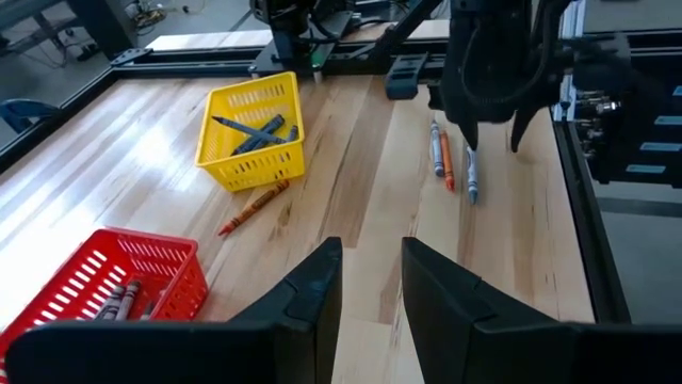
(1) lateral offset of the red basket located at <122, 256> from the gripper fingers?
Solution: 215 mm to the left.
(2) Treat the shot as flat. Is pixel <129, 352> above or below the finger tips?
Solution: Pixel <129, 352> appears below the finger tips in the shot.
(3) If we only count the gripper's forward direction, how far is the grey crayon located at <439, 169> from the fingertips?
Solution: Approx. 248 mm.
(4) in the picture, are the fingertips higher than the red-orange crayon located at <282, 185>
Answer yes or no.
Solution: No.
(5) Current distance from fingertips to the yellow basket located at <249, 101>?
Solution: My estimate: 400 mm.
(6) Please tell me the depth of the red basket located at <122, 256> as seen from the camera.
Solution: Somewhere near 316 mm.
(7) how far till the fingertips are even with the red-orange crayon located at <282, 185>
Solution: About 264 mm, forward only.
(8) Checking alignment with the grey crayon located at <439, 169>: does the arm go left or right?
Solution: Should be right.
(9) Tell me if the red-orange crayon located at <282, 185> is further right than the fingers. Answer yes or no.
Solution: no
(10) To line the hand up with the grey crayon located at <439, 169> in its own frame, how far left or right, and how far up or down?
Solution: To center the grey crayon located at <439, 169> on the tool axis, the gripper moves 88 mm to the right and 41 mm down.
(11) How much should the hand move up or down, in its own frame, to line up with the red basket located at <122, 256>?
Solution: The TCP, moving up or down in the end effector's frame to center on the red basket located at <122, 256>, needs to go 106 mm down.
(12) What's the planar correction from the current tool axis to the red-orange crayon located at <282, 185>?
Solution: It's 77 mm to the left and 64 mm down in the gripper's frame.
